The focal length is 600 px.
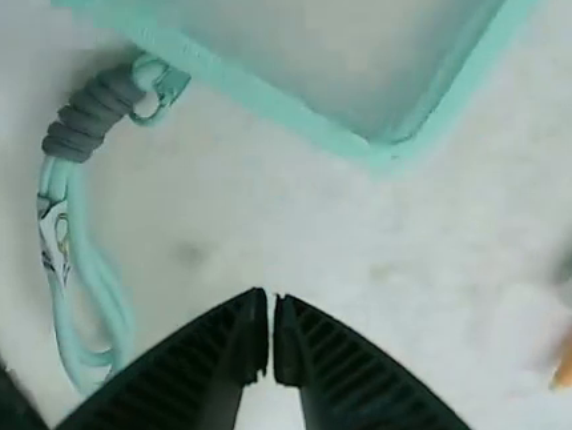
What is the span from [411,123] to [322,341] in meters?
0.112

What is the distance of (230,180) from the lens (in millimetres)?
214

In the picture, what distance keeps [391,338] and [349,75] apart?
0.334 ft

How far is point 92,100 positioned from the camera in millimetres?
200

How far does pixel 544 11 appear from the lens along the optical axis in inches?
7.66

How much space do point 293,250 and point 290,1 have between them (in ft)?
0.283

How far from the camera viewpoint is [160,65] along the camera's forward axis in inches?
7.92

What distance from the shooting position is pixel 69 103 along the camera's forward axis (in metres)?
0.204

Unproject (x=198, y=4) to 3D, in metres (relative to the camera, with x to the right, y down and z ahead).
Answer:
(-0.028, -0.068, 0.196)

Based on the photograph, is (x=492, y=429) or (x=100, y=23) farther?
(x=492, y=429)

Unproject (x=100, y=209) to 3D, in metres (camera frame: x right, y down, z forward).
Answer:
(-0.067, -0.002, 0.218)

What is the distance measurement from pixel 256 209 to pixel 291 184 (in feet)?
0.053

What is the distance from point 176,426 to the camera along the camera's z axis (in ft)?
0.302

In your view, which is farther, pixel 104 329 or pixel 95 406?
pixel 104 329

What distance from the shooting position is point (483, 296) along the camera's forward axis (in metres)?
0.226

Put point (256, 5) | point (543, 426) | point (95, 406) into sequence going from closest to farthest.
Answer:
point (95, 406) < point (256, 5) < point (543, 426)

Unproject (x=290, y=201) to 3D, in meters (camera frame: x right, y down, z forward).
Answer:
(0.002, -0.005, 0.216)

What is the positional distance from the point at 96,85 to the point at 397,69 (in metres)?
0.100

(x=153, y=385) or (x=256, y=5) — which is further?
(x=256, y=5)

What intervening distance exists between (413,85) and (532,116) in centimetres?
4.3

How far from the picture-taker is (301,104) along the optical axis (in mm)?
205

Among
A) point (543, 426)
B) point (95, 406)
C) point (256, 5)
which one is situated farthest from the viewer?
point (543, 426)

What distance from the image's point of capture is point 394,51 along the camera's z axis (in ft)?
0.653
